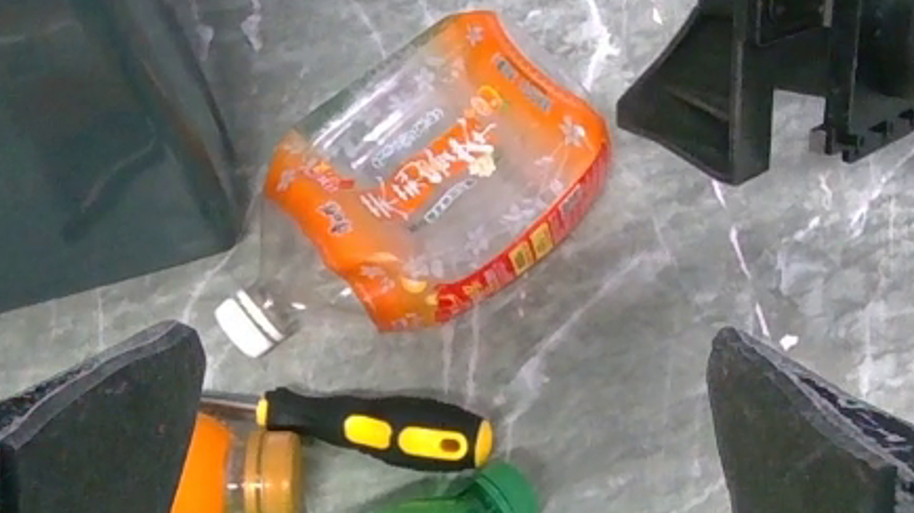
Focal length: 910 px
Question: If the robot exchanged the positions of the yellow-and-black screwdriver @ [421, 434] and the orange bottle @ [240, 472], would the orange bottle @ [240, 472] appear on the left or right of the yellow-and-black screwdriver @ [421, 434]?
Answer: Right

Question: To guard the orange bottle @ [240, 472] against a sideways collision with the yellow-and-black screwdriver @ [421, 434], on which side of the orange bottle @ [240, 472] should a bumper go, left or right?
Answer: Right

